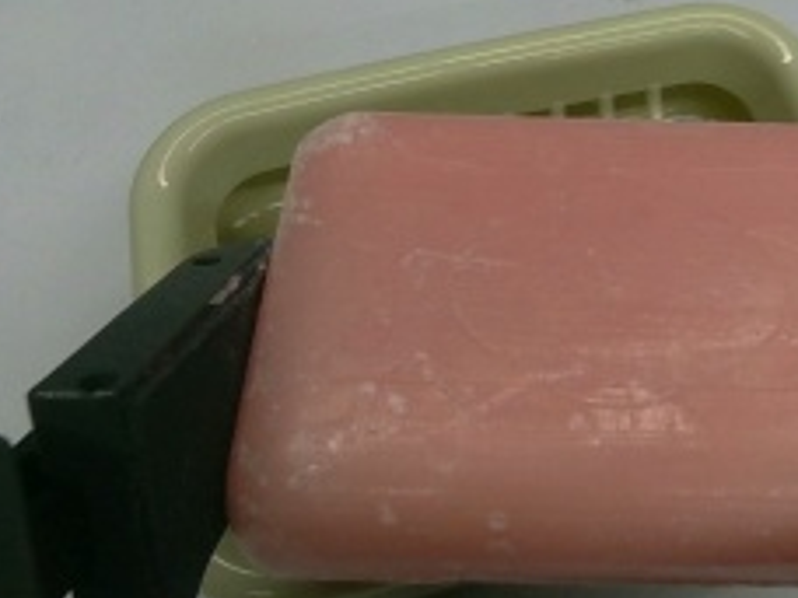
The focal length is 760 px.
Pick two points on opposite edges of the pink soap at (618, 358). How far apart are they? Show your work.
True size ≈ 4.8 cm
Opposite edges: (617, 577), (620, 123)
Size in the image = √((620 − 617)² + (577 − 123)²) = 454 px
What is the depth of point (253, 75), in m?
0.17
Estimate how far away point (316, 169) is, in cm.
8.5
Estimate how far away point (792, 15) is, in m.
0.18
